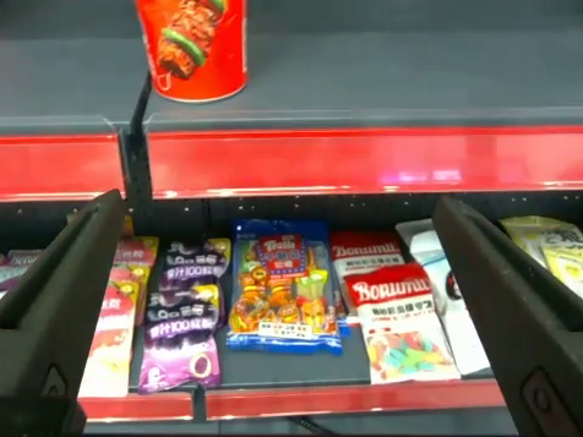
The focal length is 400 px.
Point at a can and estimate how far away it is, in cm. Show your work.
Position in the image: (194, 28)
Edges: (146, 51), (245, 50)
Size in the image = √((245 − 146)² + (51 − 50)²) = 99 px
True size ≈ 6.2 cm
Depth = focal length × true size ÷ size in the image = 400 × 6.2 ÷ 99 = 25.1 cm
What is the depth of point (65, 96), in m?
0.265
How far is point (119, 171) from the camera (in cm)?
25.0
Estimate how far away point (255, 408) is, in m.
0.553
